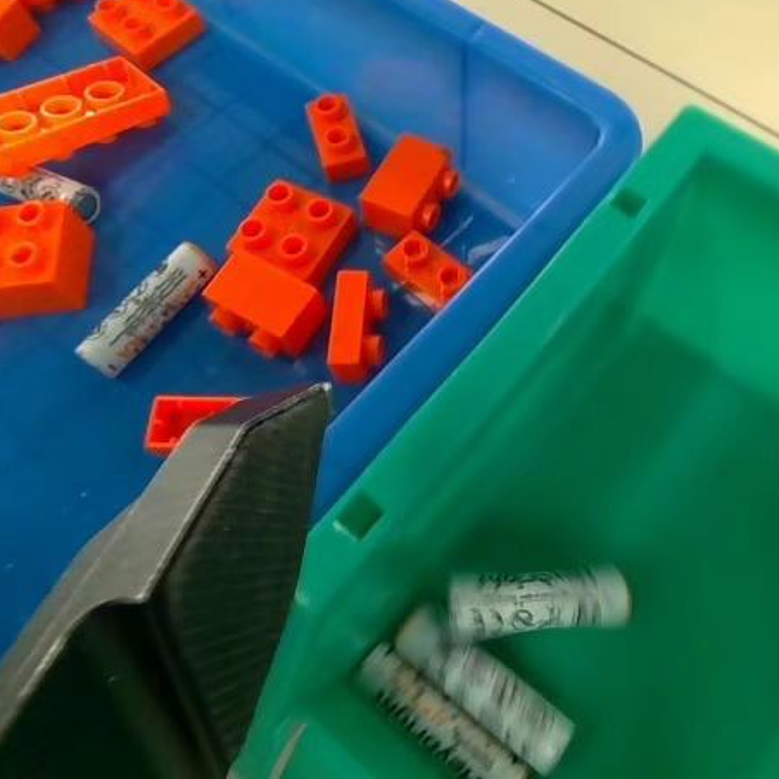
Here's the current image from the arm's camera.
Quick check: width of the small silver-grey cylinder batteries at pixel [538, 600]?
roughly 0.014 m
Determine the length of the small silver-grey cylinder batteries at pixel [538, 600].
It's 0.051 m long.
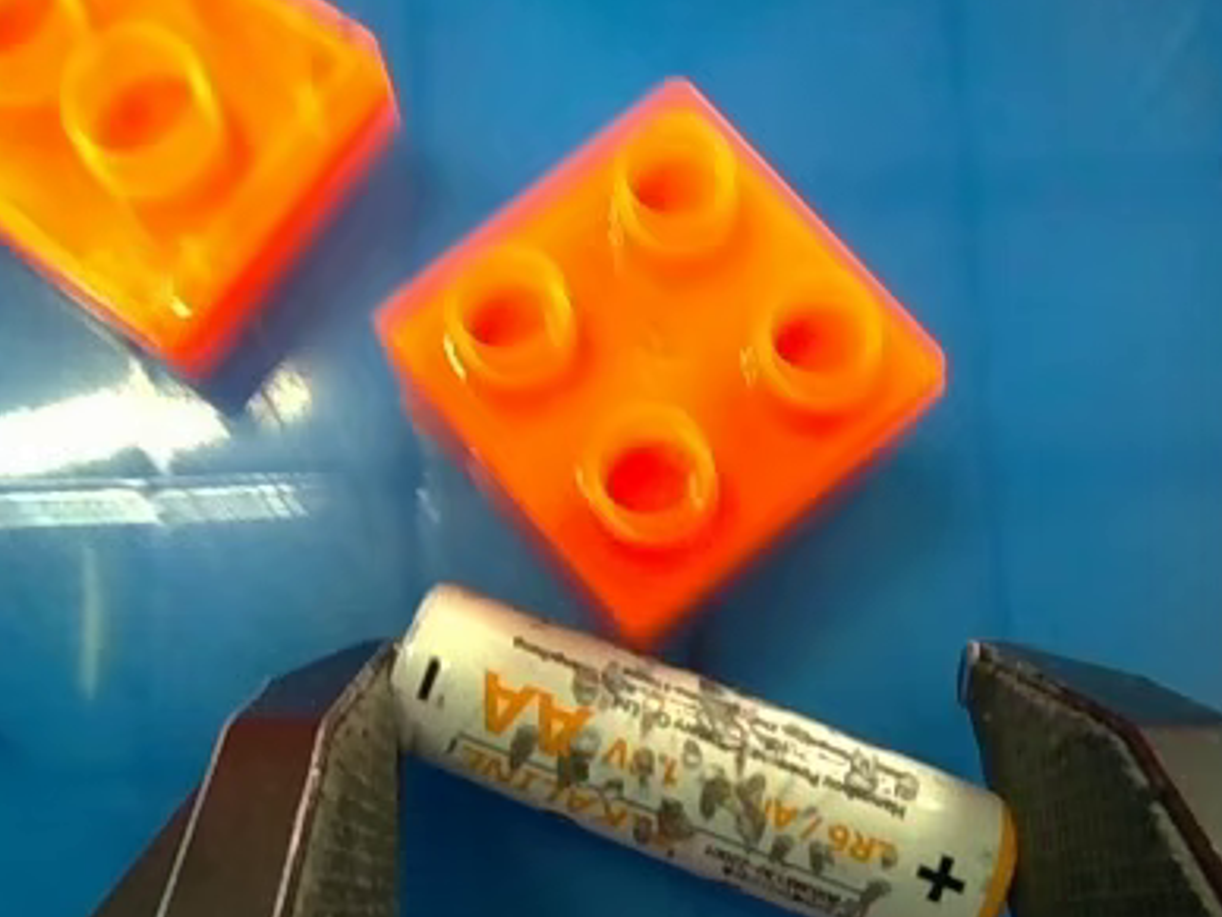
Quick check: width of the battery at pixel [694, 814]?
roughly 0.014 m
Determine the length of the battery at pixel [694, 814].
It's 0.050 m long.
